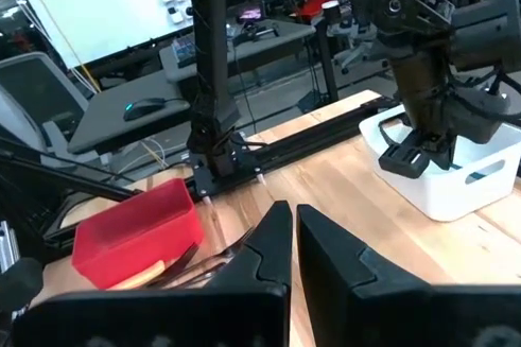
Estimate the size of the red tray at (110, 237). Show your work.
Physical size ~ 18.4 cm
Opposite edges: (73, 263), (195, 209)
Size in the image = sqrt((195 - 73)**2 + (263 - 209)**2) = 133 px
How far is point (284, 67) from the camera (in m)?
3.600
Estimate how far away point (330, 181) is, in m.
0.590
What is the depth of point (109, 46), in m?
3.044
